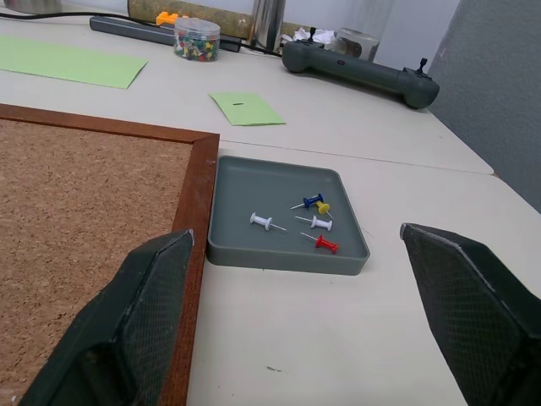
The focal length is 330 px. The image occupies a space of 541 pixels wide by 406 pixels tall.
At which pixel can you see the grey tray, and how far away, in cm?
(279,255), 18.2 cm

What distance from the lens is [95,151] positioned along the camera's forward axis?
214 mm

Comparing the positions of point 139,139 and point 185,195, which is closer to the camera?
point 185,195

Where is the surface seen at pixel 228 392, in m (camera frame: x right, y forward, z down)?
(-0.014, 0.126, 0.071)

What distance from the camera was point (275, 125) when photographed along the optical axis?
0.346 m

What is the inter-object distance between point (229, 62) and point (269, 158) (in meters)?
0.271

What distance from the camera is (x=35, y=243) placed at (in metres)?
0.150

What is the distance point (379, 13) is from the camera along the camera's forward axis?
1.963ft

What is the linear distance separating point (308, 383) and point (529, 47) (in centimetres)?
69.8

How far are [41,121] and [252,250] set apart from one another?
0.577 feet

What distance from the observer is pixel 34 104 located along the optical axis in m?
0.268

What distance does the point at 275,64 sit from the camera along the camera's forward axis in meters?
0.529

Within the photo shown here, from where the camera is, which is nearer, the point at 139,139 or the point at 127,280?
the point at 127,280

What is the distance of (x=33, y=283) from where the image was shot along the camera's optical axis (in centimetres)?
13.4

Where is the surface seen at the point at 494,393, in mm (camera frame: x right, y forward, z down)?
(44, 63, 36)

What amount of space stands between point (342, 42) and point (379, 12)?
96 mm

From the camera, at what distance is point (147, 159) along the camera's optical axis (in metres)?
0.218

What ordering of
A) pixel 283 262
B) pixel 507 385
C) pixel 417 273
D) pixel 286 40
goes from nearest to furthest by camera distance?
1. pixel 507 385
2. pixel 417 273
3. pixel 283 262
4. pixel 286 40
